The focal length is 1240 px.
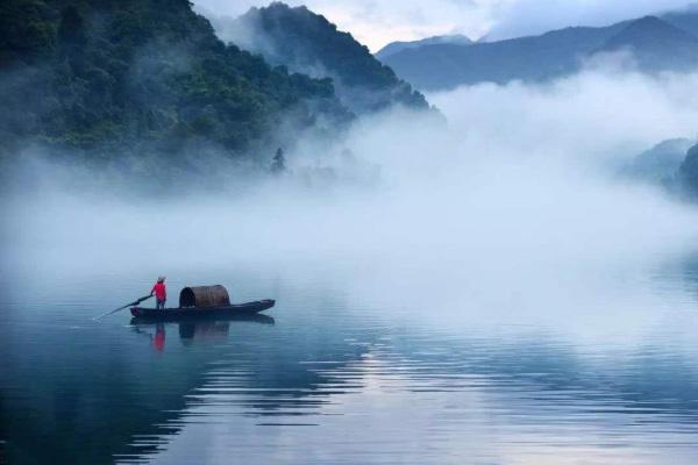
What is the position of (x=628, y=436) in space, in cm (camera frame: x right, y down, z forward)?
(739, 539, 3262)

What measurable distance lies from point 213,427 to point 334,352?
16604 millimetres

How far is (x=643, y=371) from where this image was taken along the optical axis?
44656 mm

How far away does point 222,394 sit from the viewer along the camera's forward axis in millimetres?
38625

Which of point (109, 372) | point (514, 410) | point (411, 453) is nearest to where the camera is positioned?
point (411, 453)

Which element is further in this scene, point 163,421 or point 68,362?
point 68,362

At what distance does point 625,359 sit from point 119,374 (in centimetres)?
1937

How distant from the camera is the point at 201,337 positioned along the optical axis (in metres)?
54.5

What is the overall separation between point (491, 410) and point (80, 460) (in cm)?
1236

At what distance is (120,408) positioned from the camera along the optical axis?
3638 cm

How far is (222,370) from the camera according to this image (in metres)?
44.0

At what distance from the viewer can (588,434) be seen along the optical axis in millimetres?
32656

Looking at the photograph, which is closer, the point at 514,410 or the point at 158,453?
the point at 158,453

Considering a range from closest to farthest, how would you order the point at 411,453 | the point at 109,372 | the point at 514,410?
the point at 411,453
the point at 514,410
the point at 109,372

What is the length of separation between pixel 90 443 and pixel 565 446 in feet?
39.6

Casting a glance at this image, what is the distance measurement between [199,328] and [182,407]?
21.9m

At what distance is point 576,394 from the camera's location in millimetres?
39344

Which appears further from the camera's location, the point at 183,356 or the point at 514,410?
the point at 183,356

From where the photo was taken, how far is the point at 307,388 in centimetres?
4019

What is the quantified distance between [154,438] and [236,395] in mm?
6600

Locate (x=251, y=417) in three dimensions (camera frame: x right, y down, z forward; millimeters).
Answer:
(-2719, 5194, 34594)

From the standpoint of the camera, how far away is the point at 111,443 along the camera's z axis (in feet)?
103

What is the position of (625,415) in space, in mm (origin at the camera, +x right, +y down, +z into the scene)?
(7985, 5296, 35719)
